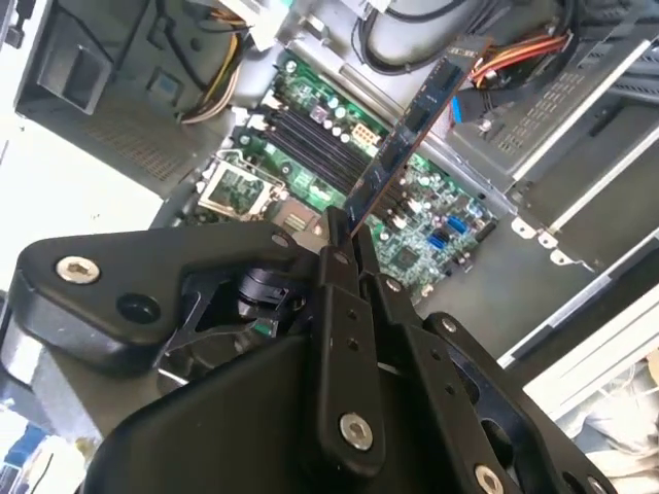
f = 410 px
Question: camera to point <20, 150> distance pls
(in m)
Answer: roughly 0.214 metres

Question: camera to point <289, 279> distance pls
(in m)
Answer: roughly 0.110 metres

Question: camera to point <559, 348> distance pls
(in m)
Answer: roughly 0.260 metres

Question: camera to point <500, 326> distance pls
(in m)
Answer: roughly 0.321 metres

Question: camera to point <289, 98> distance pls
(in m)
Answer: roughly 0.337 metres

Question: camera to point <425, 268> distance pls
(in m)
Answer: roughly 0.415 metres

